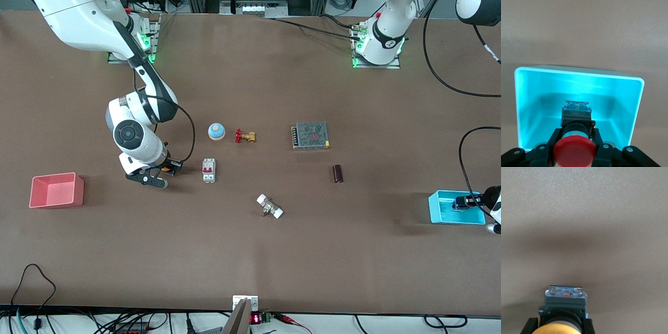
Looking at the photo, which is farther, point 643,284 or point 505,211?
point 643,284

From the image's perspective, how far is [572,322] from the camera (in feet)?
0.431

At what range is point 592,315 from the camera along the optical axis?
0.636ft

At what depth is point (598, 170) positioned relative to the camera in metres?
0.170

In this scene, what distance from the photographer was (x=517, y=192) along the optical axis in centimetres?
16.7

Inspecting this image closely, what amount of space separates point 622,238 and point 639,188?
0.150ft

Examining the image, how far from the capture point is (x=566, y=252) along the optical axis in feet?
0.590

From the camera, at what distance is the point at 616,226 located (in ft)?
0.590

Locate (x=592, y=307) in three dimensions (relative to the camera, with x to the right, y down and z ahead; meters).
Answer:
(0.007, 0.056, 0.192)

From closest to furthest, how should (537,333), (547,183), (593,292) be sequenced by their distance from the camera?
(537,333), (547,183), (593,292)

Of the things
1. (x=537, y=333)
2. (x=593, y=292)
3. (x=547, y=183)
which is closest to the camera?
(x=537, y=333)

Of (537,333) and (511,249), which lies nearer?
(537,333)

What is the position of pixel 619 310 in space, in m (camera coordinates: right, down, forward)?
(0.034, 0.060, 0.195)

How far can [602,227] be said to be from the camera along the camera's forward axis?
0.587 feet

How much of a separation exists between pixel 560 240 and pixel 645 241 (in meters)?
0.078

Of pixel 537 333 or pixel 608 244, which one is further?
pixel 608 244

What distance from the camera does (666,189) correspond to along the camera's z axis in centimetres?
17.8

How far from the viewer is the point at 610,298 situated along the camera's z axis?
0.192 meters

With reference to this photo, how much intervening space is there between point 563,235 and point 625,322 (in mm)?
106

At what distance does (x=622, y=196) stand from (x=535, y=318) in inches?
4.98

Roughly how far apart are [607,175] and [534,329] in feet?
0.450

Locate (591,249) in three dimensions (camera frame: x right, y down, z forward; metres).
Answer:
(0.006, -0.001, 0.181)

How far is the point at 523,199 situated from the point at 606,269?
97 millimetres
